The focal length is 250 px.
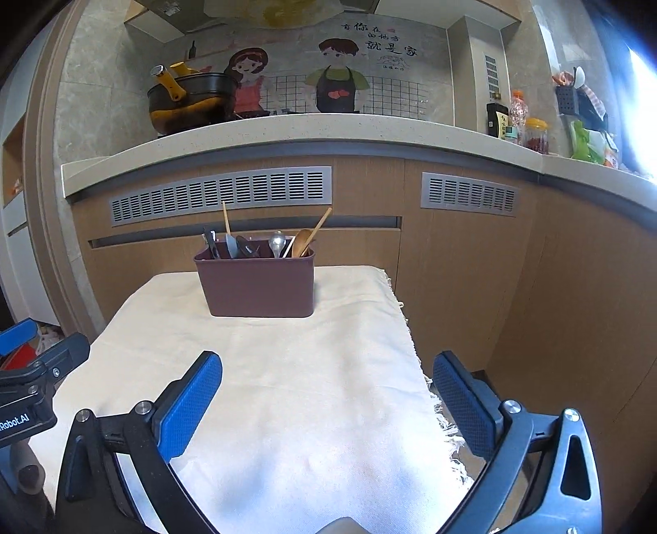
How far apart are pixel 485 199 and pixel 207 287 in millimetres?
609

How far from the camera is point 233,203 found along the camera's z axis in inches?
19.33

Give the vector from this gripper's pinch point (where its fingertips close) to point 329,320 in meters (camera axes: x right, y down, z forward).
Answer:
(0.003, 0.027, 0.252)

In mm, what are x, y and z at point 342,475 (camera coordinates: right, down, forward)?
(13, 171, 171)

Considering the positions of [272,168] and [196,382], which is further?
[272,168]

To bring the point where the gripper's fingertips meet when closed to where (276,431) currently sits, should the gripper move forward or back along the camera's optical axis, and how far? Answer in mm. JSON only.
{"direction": "forward", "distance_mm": 85}

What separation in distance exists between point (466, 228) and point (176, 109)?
2.751 ft

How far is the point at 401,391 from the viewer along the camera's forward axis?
0.826 feet

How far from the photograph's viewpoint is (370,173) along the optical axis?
474 mm

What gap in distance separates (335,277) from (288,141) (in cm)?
28.3

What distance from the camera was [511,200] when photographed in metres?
0.490

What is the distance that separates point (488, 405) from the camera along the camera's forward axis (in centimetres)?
6.5

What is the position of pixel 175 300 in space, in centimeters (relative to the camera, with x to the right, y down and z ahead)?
(-29.7, 4.1, 43.1)

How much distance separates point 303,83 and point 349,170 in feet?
2.258

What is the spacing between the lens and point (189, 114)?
532 millimetres

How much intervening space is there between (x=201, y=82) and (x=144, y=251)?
0.499 metres

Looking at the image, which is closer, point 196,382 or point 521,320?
point 196,382

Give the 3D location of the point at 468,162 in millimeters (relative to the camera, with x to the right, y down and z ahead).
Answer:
(316, -259, 458)

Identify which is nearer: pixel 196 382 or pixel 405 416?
pixel 196 382

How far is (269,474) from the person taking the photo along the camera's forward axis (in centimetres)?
17.1

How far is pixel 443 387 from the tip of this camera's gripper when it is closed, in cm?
6.1

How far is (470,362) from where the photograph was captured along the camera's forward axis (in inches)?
28.94

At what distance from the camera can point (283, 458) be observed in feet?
0.615

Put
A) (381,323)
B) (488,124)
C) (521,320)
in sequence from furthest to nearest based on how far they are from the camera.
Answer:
(488,124) > (521,320) > (381,323)

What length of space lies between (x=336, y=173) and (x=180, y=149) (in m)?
0.332

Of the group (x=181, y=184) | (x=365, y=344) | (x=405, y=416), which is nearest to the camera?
(x=405, y=416)

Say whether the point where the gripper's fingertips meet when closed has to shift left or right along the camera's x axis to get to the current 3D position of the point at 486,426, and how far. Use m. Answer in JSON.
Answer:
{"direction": "right", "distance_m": 0.050}
